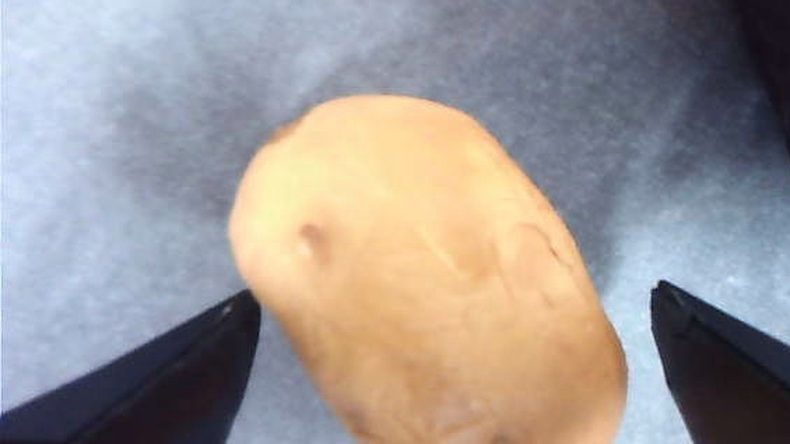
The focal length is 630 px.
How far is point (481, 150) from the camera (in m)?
0.120
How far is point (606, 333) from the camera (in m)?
0.125
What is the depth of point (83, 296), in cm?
15.1
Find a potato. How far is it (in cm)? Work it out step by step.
Position in the image: (421, 274)
Edges: (317, 387), (563, 224)
Apparent span = sqrt((563 - 317)**2 + (387 - 224)**2) = 295 px
Physical span ~ 5.5 cm
Depth = focal length * physical span / apparent span = 630 * 5.5 / 295 = 11.7 cm
